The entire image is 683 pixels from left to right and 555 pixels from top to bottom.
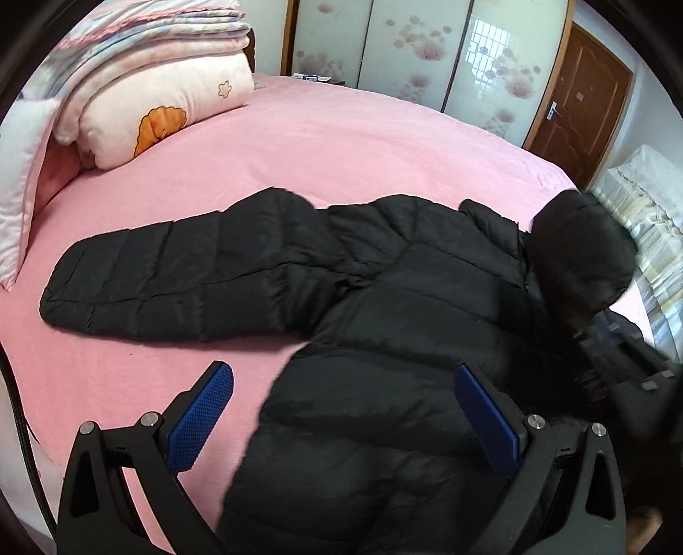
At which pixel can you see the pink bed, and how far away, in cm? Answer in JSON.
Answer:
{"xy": [320, 141], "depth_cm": 55.0}

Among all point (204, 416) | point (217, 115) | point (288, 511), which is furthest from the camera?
point (217, 115)

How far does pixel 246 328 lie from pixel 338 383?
0.089 metres

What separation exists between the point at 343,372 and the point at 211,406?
0.116 meters

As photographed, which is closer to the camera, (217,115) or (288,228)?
(288,228)

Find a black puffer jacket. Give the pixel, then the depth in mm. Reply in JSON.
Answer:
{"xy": [384, 299], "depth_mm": 236}

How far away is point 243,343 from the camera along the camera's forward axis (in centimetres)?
22.6

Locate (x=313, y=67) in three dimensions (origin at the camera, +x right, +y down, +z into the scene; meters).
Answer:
(-0.227, -1.873, 1.632)

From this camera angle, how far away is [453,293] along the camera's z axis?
0.835 ft

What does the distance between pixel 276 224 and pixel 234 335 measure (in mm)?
117

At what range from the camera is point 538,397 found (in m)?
0.187

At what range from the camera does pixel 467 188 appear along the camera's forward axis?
1.659ft

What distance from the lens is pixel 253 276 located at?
21.8 centimetres

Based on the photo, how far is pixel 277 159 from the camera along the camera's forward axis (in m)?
0.471

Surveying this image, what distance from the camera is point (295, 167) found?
0.452m

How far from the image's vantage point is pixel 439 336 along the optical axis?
21.8cm

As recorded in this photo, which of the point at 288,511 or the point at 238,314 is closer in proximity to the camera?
the point at 288,511

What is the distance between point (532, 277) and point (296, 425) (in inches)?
14.07

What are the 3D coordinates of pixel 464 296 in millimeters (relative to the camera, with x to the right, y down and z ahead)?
(131, 8, 255)
